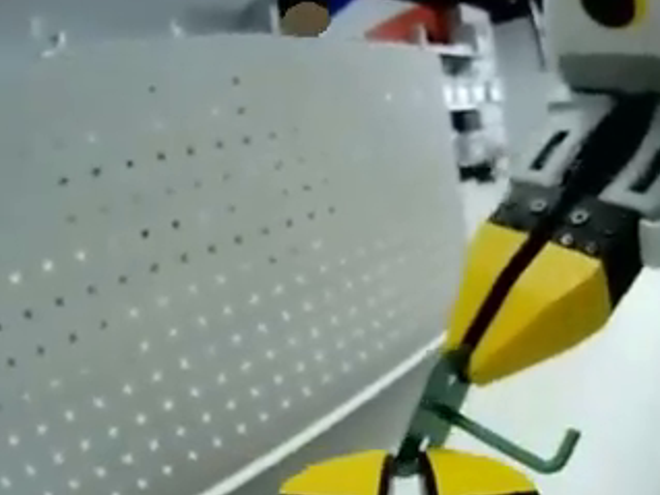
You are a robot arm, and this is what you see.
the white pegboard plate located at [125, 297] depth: 29.4 centimeters
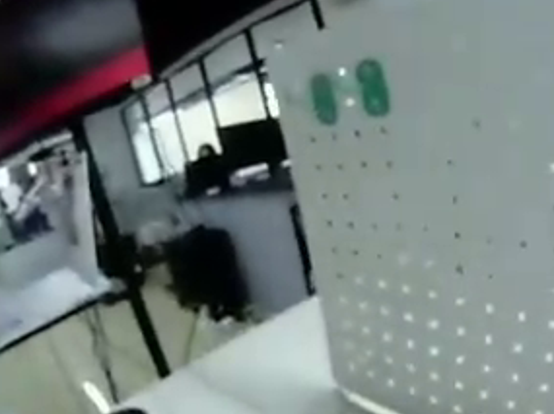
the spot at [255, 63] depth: 454.8 centimeters
